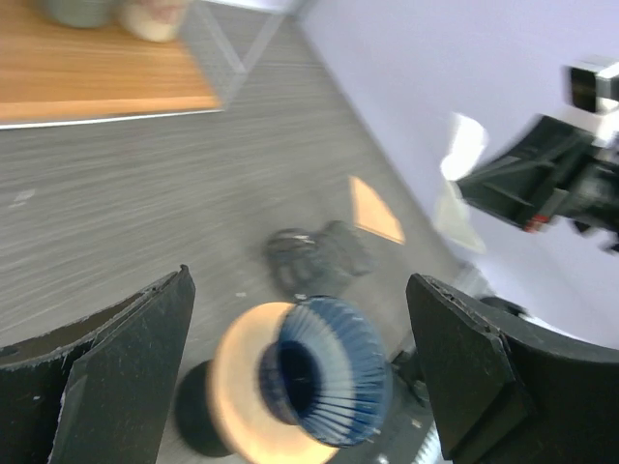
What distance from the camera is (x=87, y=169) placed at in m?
0.403

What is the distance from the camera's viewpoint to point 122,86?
464mm

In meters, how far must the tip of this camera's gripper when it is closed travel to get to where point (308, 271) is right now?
0.313

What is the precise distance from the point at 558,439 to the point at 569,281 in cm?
83.3

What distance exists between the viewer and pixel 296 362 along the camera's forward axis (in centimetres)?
29.2

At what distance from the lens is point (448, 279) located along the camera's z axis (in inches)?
29.42

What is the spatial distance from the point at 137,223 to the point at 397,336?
15.86 inches

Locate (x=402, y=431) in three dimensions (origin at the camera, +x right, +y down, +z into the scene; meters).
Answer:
(0.122, 0.262, 0.499)

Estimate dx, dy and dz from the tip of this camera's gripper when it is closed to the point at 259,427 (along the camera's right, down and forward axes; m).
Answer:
(-0.029, 0.106, 0.093)

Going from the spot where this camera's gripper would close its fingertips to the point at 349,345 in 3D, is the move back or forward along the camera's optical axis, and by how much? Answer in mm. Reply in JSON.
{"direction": "forward", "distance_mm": 137}

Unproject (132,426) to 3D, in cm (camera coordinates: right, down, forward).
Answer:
(-4.4, 4.7, 9.2)

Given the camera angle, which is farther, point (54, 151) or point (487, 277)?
point (487, 277)

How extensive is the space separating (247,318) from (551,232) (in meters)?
0.699

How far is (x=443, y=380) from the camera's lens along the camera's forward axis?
109 millimetres

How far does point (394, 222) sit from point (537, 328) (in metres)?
0.645

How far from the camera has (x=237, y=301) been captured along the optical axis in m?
0.441

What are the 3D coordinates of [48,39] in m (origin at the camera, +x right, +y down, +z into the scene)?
(-0.301, -0.224, 0.432)

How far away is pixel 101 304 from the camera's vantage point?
35.2 centimetres

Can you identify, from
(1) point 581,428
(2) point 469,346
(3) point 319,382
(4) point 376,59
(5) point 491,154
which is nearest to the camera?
(1) point 581,428

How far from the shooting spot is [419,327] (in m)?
0.130

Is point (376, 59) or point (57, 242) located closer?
point (57, 242)

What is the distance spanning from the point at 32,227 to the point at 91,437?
347 mm

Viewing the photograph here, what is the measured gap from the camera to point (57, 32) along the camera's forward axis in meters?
0.443

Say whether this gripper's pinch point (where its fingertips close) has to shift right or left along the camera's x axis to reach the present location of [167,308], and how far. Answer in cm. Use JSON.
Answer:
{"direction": "left", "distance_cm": 4.1}

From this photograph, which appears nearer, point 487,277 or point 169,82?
point 169,82

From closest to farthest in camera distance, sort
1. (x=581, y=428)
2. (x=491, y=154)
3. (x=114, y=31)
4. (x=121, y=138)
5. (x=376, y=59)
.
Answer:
(x=581, y=428) < (x=121, y=138) < (x=114, y=31) < (x=491, y=154) < (x=376, y=59)

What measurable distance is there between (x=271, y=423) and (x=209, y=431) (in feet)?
0.397
